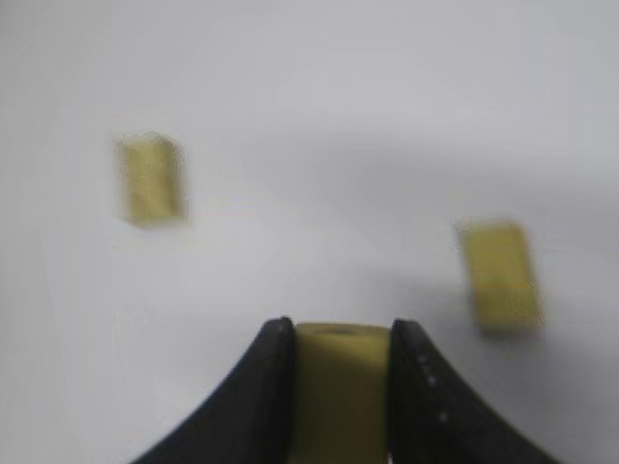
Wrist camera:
Q: what depth is point column 537, row 393 at
(in mm)
A: 210 millimetres
Q: What's the depth of the yellow eraser at column 336, row 413 in this frame, in mm?
A: 111 millimetres
Q: Which is nearer to us in this shot, point column 355, row 58 or point column 464, row 404?
A: Point column 464, row 404
Q: I want to know how far point column 598, row 401 is from the camera. (in mm)
A: 204 millimetres
